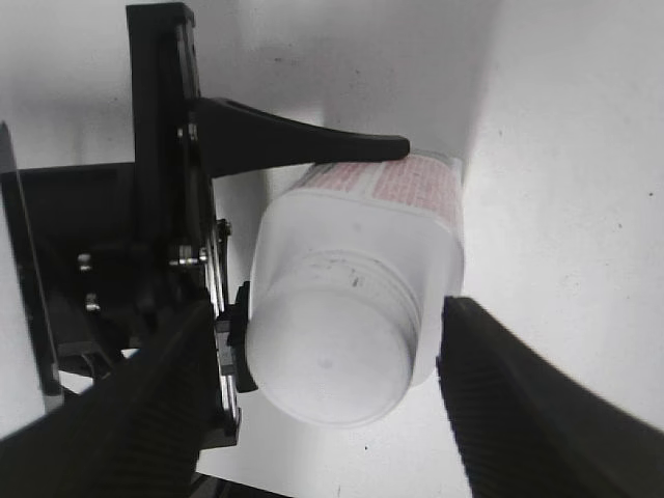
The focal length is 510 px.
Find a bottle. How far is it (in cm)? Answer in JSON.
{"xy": [358, 258], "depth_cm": 11.6}
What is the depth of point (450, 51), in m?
0.193
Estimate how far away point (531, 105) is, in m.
0.195
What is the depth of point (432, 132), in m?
0.207
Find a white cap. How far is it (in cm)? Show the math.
Location: (330, 334)
Endpoints: (320, 423), (342, 254)
Size in the image = √((342 − 320)² + (423 − 254)²) = 170 px
Physical size ≈ 3.8 cm
Distance from the camera = focal length × physical size / size in the image = 510 × 3.8 / 170 = 11.4 cm
